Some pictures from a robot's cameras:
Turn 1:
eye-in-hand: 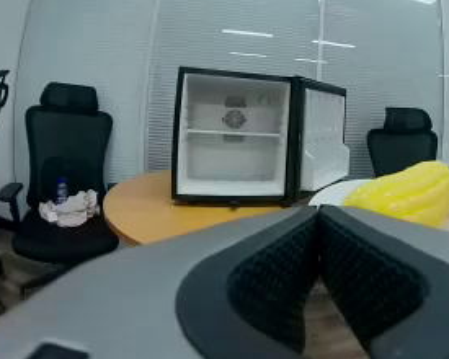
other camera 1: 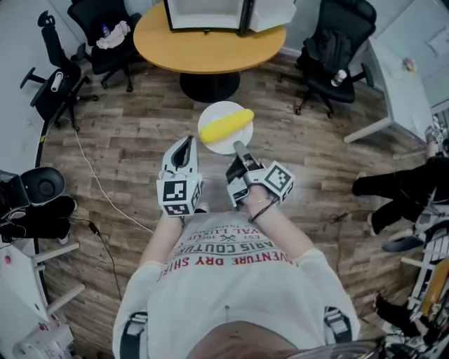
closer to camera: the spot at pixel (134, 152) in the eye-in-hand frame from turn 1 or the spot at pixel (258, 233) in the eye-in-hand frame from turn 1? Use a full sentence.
Comparing the spot at pixel (134, 152) in the eye-in-hand frame from turn 1 with the spot at pixel (258, 233) in the eye-in-hand frame from turn 1, the nearer to the camera is the spot at pixel (258, 233) in the eye-in-hand frame from turn 1.
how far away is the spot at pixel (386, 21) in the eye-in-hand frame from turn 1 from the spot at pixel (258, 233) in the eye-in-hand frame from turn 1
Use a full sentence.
Going straight from the spot at pixel (258, 233) in the eye-in-hand frame from turn 1 to the spot at pixel (386, 21) in the eye-in-hand frame from turn 1 covers 1.832 m.
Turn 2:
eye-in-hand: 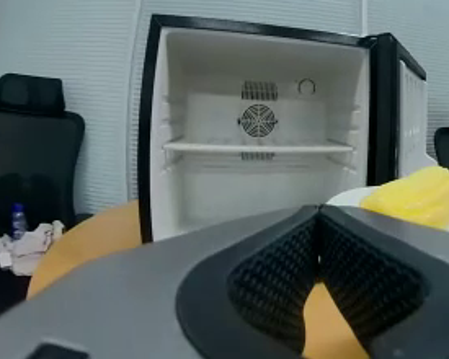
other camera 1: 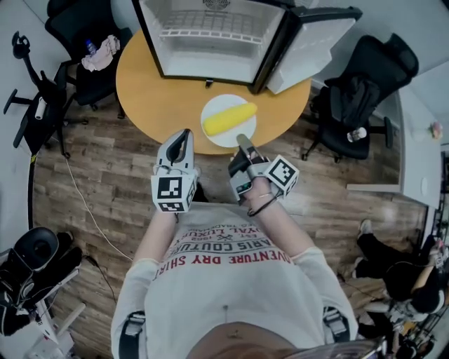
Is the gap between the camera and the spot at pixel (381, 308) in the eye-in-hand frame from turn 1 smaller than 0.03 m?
no
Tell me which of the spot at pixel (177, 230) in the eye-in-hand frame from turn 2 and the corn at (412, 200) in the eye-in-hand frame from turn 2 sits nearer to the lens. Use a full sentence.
Looking at the spot at pixel (177, 230) in the eye-in-hand frame from turn 2 and the corn at (412, 200) in the eye-in-hand frame from turn 2, what sits nearer the lens is the corn at (412, 200) in the eye-in-hand frame from turn 2.
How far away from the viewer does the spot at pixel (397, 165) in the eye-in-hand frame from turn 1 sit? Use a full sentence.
The range from the camera to the spot at pixel (397, 165) in the eye-in-hand frame from turn 1 is 1.199 m.
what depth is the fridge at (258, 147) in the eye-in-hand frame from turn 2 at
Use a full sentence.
From the lens, the fridge at (258, 147) in the eye-in-hand frame from turn 2 is about 0.428 m away.
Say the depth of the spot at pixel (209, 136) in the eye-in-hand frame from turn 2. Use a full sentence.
From where the picture was taken, the spot at pixel (209, 136) in the eye-in-hand frame from turn 2 is about 0.596 m away.
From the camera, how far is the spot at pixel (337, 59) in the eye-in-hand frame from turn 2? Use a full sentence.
The spot at pixel (337, 59) in the eye-in-hand frame from turn 2 is at a depth of 0.395 m.
